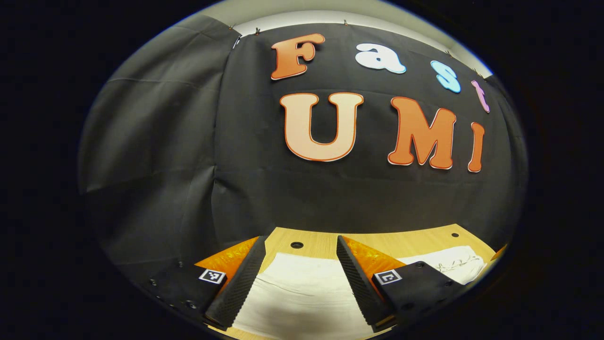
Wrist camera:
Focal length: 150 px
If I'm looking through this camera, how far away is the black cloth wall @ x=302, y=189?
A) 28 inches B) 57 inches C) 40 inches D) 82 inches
A)
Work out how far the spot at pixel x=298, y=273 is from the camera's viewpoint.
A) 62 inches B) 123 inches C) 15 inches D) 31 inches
C)
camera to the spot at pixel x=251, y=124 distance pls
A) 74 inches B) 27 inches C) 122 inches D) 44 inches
B)
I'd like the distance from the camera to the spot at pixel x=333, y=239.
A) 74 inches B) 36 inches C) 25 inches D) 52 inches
C)
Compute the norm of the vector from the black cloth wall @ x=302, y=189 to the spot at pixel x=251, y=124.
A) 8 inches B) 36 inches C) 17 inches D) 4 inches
C)
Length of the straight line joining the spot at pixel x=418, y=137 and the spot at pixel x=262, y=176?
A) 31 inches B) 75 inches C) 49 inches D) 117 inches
A)
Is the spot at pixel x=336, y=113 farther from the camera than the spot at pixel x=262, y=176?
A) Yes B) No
B)
